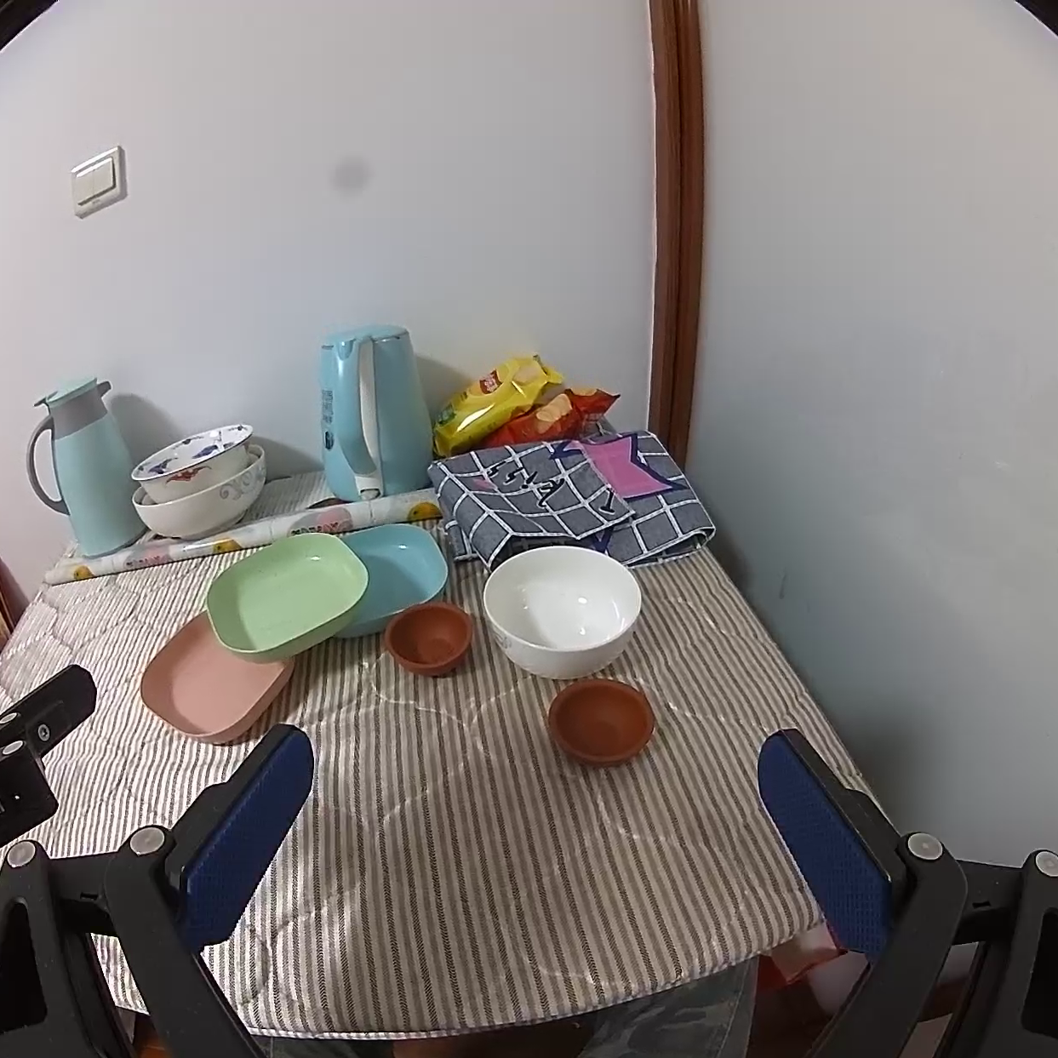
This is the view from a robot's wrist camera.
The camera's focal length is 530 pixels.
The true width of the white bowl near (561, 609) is 12.0 cm.
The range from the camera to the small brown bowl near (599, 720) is 36.3 cm.
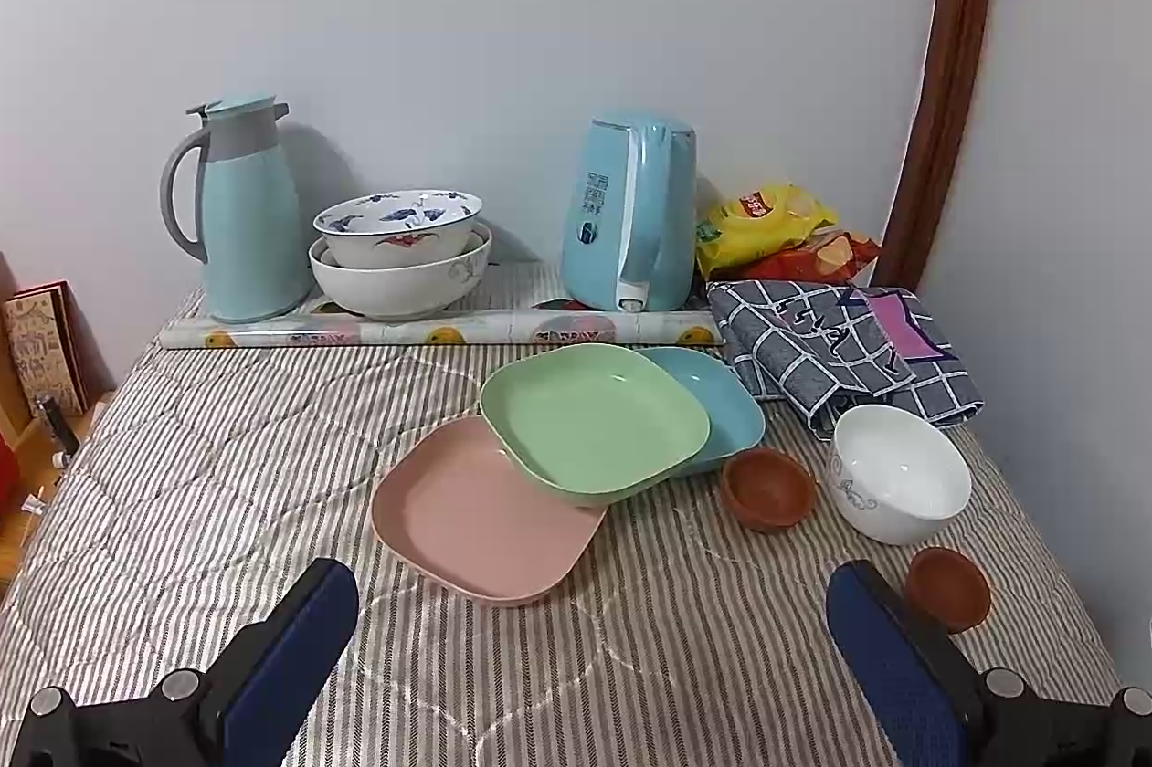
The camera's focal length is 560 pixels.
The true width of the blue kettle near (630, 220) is 13.0 cm.
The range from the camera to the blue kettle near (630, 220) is 47.9 cm.
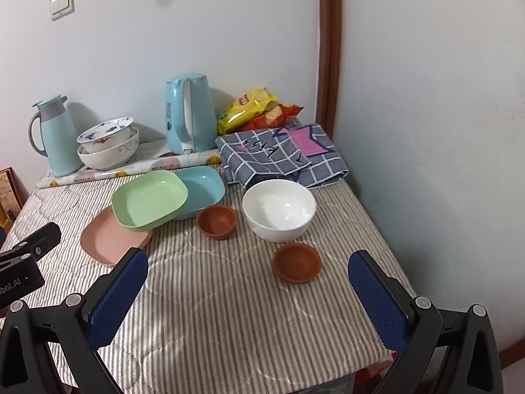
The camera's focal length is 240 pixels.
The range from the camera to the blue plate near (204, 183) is 52.0 cm.
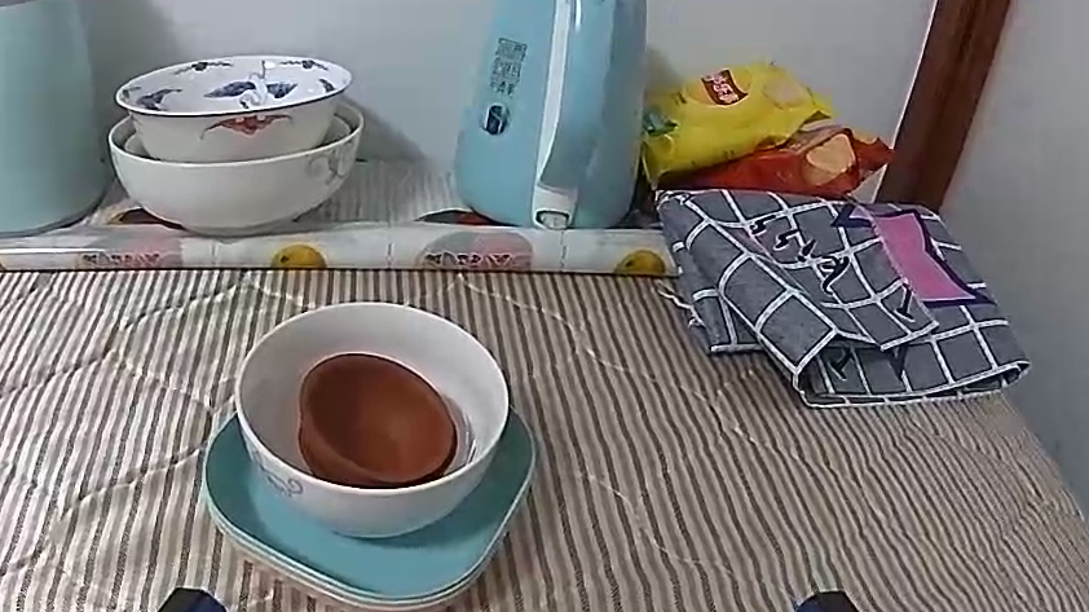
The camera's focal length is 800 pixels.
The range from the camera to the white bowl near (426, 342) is 39.0 cm.
